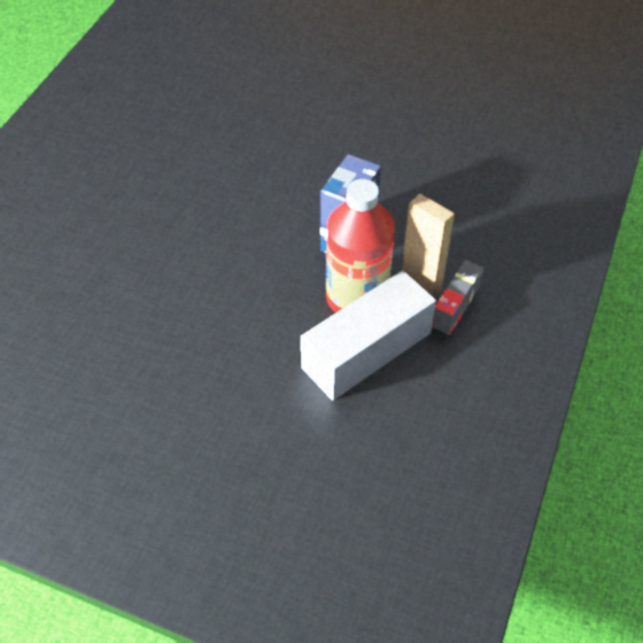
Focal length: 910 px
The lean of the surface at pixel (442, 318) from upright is 0°.
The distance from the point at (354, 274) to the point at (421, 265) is 3 inches.
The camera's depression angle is 54°.
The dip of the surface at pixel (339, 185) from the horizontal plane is 0°.
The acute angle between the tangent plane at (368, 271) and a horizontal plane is 90°.
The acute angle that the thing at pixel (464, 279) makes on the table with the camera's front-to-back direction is 31°.
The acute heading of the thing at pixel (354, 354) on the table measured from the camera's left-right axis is 39°.
